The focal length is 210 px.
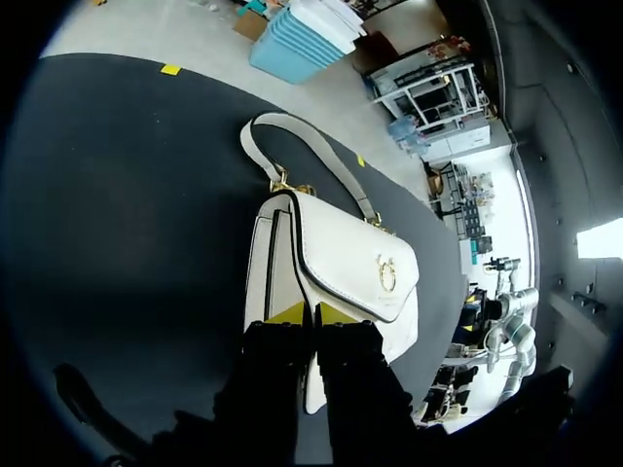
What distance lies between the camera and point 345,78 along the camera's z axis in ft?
7.42

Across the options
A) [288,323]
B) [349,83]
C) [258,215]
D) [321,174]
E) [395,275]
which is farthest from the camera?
[349,83]

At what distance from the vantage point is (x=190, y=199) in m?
0.12

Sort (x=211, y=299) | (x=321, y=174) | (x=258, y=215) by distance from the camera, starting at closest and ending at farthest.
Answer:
(x=211, y=299) < (x=258, y=215) < (x=321, y=174)

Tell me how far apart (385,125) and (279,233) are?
11.824 feet

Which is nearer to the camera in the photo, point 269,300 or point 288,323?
point 288,323

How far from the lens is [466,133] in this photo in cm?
310.0

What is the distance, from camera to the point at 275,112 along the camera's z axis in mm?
169

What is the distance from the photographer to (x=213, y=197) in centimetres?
13.5

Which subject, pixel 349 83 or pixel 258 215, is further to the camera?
pixel 349 83

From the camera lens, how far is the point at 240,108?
0.16 metres

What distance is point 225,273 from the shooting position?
13.3cm

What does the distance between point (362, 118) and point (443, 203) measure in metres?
3.81

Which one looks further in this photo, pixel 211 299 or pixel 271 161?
pixel 271 161

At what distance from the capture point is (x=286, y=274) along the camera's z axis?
0.13 meters

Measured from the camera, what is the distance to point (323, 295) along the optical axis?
4.54 inches

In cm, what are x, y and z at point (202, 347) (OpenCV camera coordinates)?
(-7.3, 7.8, 10.9)

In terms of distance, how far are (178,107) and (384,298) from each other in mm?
229

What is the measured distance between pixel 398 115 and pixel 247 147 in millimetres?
4036

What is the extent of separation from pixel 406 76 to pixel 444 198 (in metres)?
3.54

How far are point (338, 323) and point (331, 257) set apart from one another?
1.79 inches

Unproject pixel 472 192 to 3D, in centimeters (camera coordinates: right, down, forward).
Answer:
(426.4, -104.7, 415.0)

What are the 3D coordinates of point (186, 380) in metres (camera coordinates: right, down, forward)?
(-0.084, 0.101, 0.092)
